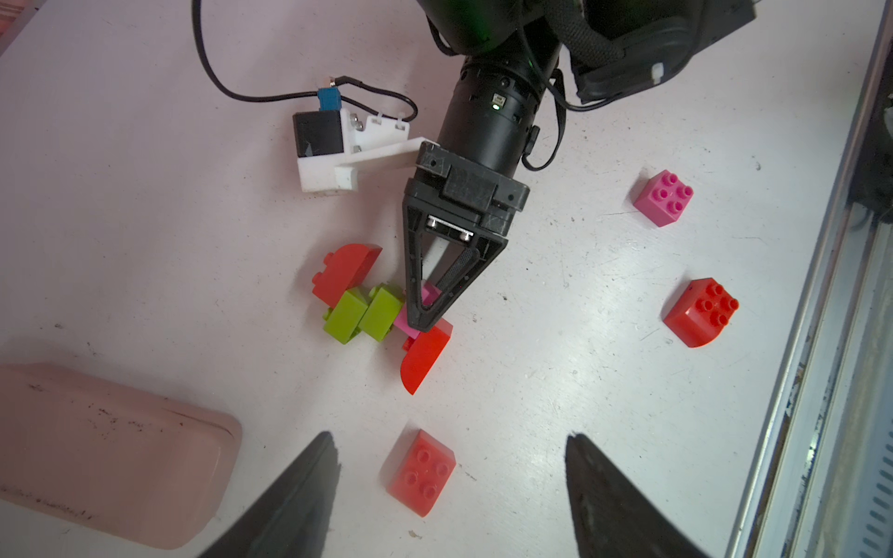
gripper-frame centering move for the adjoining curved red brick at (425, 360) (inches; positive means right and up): (-0.6, -2.7)
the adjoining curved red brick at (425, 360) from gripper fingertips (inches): 5.3
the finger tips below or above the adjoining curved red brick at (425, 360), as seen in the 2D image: below
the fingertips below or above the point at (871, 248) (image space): below
